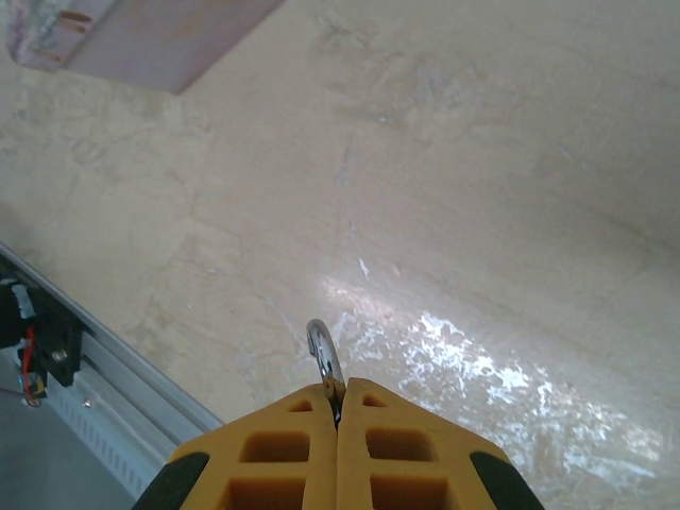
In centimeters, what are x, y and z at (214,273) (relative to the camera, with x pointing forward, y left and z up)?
(26.4, 7.8, -1.3)

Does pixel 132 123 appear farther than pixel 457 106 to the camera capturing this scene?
Yes

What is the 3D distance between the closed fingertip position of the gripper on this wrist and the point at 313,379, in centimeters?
14.1

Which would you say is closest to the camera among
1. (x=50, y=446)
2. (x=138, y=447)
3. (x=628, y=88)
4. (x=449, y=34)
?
(x=628, y=88)

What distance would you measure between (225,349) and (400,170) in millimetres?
161

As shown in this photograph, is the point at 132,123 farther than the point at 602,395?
Yes

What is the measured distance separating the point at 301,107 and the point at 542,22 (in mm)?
112

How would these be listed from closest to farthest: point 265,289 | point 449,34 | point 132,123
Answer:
point 449,34
point 265,289
point 132,123

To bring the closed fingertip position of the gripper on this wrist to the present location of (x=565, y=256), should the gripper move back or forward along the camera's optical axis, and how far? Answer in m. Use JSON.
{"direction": "forward", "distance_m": 0.061}

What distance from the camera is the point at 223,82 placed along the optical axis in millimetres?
240

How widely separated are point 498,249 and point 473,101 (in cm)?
6.0

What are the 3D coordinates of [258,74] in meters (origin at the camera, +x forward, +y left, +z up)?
(0.225, 0.043, 0.096)

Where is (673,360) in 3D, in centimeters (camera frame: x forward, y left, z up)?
(14.1, -11.4, -3.7)

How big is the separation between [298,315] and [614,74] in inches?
6.85

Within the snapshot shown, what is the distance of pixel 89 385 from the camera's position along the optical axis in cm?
37.3

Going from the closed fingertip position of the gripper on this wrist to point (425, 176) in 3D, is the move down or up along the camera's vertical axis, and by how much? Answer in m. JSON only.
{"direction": "up", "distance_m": 0.067}

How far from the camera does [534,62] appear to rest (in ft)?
0.50

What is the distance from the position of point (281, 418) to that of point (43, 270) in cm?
42.8

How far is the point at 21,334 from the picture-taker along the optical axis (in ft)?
1.30

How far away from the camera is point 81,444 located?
0.41 metres

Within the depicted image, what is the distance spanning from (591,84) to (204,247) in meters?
0.22

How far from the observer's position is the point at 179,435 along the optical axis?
0.31 metres

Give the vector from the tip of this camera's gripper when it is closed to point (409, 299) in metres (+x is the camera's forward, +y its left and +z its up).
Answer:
(0.098, -0.032, 0.012)

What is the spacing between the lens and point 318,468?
61mm

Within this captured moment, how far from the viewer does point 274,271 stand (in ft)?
0.77

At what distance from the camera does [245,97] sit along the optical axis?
0.23 m

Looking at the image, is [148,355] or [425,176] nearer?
[425,176]
